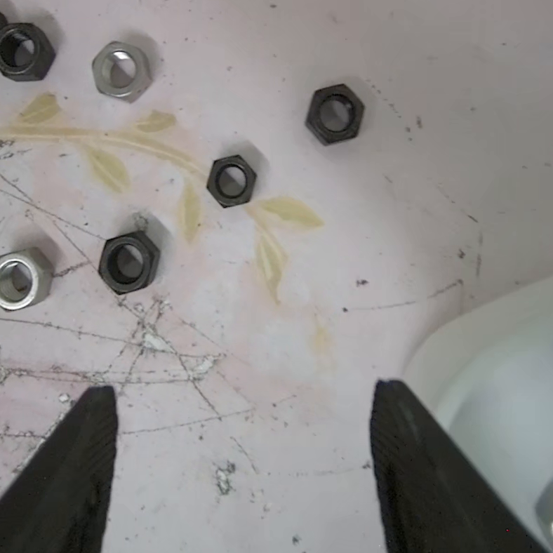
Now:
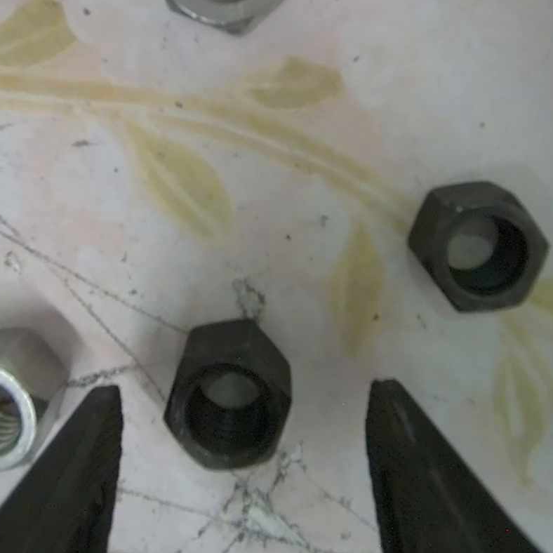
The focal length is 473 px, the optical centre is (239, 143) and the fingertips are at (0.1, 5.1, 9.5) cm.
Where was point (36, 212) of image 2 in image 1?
[40, 189]
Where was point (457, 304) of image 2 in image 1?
[222, 205]
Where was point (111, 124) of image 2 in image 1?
[76, 145]
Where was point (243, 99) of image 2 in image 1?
[134, 129]
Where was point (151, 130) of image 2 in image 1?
[94, 146]
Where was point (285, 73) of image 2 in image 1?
[151, 117]
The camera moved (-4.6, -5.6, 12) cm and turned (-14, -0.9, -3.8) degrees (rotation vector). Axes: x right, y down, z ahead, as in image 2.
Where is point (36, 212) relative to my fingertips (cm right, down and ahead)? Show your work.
In image 1: (40, 189)
Lens distortion: small
Without the rotation = (40, 189) rotated by (14, 0.9, 3.8) degrees = (48, 60)
Parallax in y = 60 − 212 = -152 px
Pixels from centre = 60 − 143 = -83 px
Depth = (focal length × move down − pixels from centre × move ahead) / parallax = (473 × (-5.6) − (-83) × 12) / (-152) = (-2648.8 − (-996)) / (-152) = -1652.8 / (-152) = 10.9 cm
Right of the camera = (x − centre x) × depth / focal length = (36 − 239) × 10.9 / 473 = -4.7 cm
Down from the camera = (y − centre y) × depth / focal length = (212 − 143) × 10.9 / 473 = 1.6 cm
Offset = (right, down, depth) − fingertips = (-4.7, 1.6, 10.9) − (0.1, 5.1, 9.5) = (-4.8, -3.5, 1.4) cm
Between the fingers? no
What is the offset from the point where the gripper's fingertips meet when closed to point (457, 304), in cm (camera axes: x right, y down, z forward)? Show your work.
In image 1: (222, 205)
Lens distortion: small
Without the rotation = (222, 205) rotated by (14, 0.9, 3.8) degrees = (229, 88)
Parallax in x = 229 − 457 = -228 px
Pixels from centre = 229 − 239 = -10 px
Depth = (focal length × move right − pixels from centre × move ahead) / parallax = (473 × (-4.6) − (-10) × 12) / (-228) = (-2175.8 − (-120)) / (-228) = -2055.8 / (-228) = 9.0 cm
Right of the camera ≈ 4.2 cm
Down from the camera ≈ 2.9 cm
Offset = (right, down, depth) − fingertips = (4.2, 2.9, 9.0) − (0.1, 5.1, 9.5) = (4.1, -2.2, -0.5) cm
Between the fingers? no
